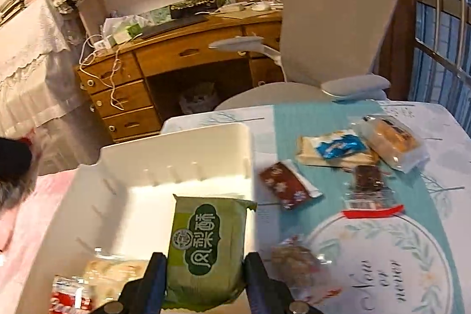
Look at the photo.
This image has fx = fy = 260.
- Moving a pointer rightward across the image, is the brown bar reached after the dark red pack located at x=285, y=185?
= yes
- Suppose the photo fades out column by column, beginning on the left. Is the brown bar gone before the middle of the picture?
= no
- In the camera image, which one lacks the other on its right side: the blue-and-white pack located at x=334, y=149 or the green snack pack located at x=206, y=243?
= the blue-and-white pack
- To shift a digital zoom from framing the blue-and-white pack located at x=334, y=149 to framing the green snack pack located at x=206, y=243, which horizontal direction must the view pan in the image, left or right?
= left
